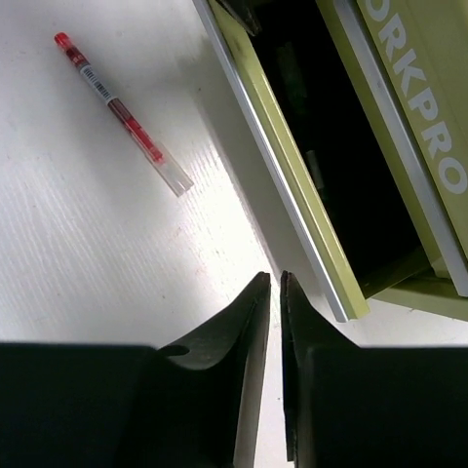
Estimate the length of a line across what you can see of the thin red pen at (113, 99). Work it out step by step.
Real span ≈ 14.1 cm
Opposite edges: (60, 32), (186, 190)
Span in the image = √((186 - 60)² + (190 - 32)²) = 202 px
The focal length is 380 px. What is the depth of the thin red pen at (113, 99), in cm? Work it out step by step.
Distance = focal length · real span / span in the image = 380 · 14.1 / 202 = 26.5 cm
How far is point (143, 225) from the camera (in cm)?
28.7
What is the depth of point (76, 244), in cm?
27.4
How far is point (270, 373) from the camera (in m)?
0.31
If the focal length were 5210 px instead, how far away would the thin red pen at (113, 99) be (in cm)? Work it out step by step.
Distance = focal length · real span / span in the image = 5210 · 14.1 / 202 = 363.7 cm
